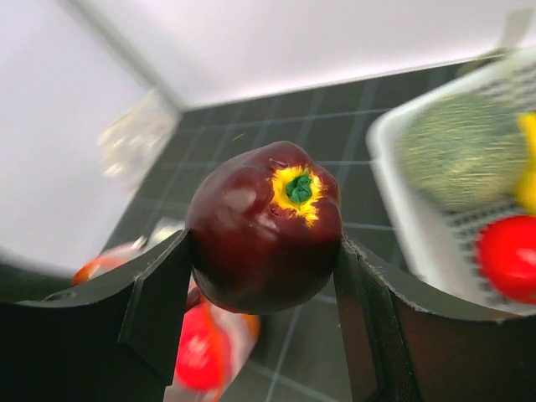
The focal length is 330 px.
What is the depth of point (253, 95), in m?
0.774
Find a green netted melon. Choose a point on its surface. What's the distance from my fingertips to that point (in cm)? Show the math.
Where the fingertips would meet: pixel (263, 240), depth ~ 14.9 cm
Green netted melon: pixel (462, 152), depth ~ 29.0 cm
Forward = object depth - fingertip depth = 29.0 - 14.9 = 14.1 cm
Right of the fingertips ~ 17.5 cm
Down from the fingertips ~ -6.0 cm
Total distance = sqrt(forward**2 + right**2 + down**2) = sqrt(14.1**2 + 17.5**2 + (-6.0)**2) = 23.3 cm
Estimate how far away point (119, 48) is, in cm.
80.2
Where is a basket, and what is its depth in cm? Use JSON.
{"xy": [436, 239], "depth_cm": 33.0}
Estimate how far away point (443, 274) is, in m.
0.287
